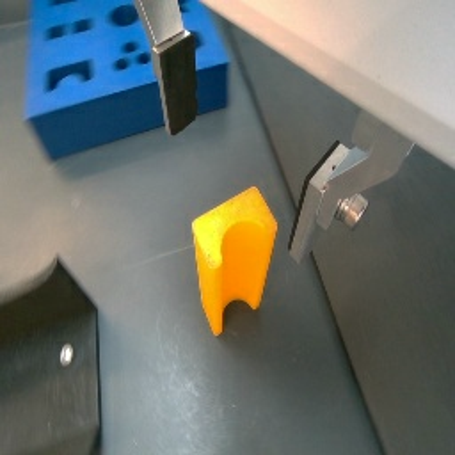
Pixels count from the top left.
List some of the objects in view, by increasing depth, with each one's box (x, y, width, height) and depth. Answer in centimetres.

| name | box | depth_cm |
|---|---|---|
| orange plastic block | [192, 187, 85, 149] | 18.5 |
| blue block with holes | [25, 0, 203, 158] | 31.1 |

